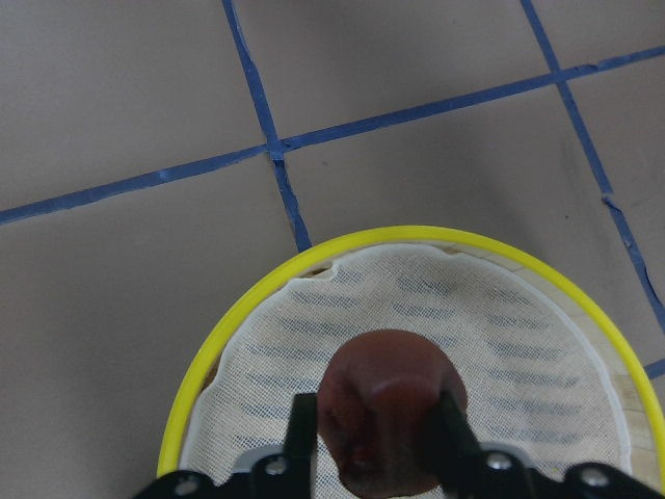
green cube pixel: No green cube in view
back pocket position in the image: No back pocket in view
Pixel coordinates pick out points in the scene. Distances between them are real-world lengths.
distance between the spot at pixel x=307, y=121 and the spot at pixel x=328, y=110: 0.7 in
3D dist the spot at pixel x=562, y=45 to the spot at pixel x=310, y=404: 15.4 in
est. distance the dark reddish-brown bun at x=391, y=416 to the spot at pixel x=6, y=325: 10.6 in
